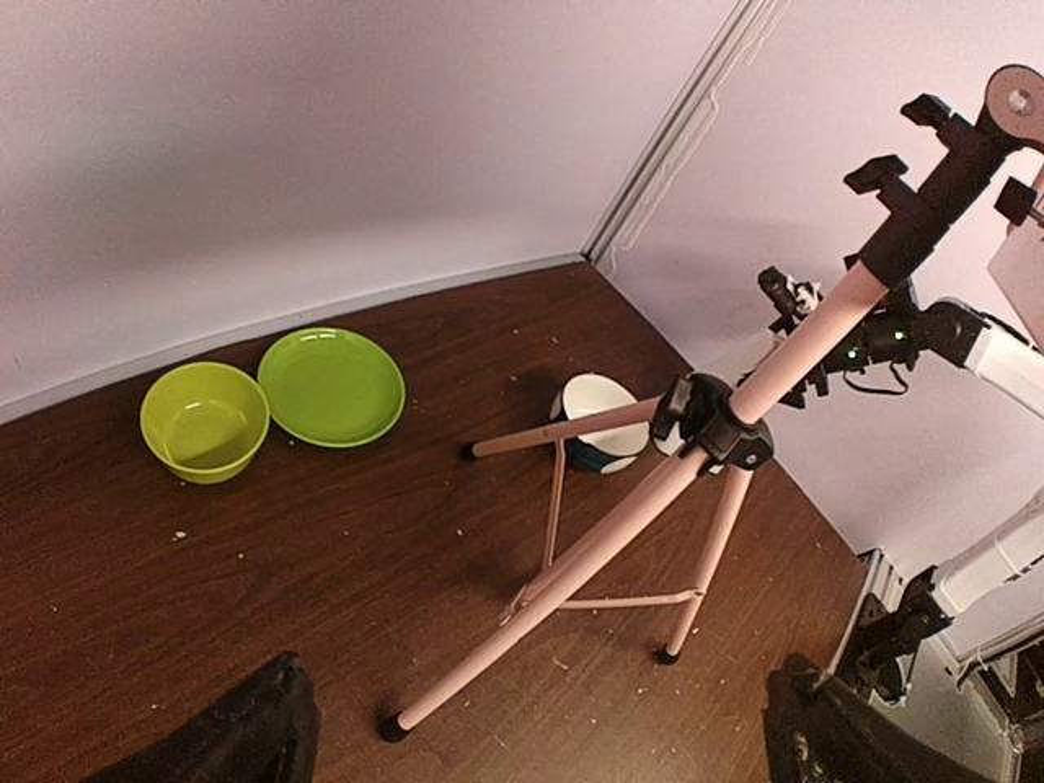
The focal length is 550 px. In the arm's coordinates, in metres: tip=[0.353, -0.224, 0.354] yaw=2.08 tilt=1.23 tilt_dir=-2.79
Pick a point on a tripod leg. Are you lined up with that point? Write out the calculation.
Tripod leg: at (617, 529)
Going straight down, the gripper lands: below the image
Gap right in the image: about 0.094 m
Gap up in the image: about 0.126 m
Image right, in the arm's axes = (cos(yaw), sin(yaw)) = (cos(2.08), sin(2.08)) = (-0.487, 0.873)
Image up, in the arm's axes = (-sin(yaw), cos(yaw)) = (-0.873, -0.487)
Move = gap right * image right + gap up * image up = 0.094 * (-0.487, 0.873) + 0.126 * (-0.873, -0.487) = (-0.156, 0.021) m
Target = tip + move = (0.353, -0.224) + (-0.156, 0.021) = (0.197, -0.203) m
Distance to move = sqrt((-0.156)^2 + 0.021^2) = 0.157 m
Lined up (within 0.02 m)? 0.157 >= 0.02, so no
